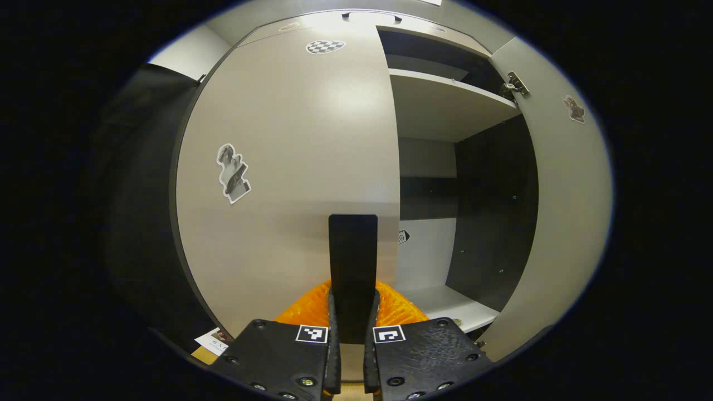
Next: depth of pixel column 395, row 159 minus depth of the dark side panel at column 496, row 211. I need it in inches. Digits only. -3.9
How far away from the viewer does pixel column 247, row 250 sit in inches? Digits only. 5.7
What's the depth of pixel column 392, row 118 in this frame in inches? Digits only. 6.1
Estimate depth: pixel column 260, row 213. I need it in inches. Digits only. 5.8
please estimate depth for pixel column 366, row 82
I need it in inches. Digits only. 5.9
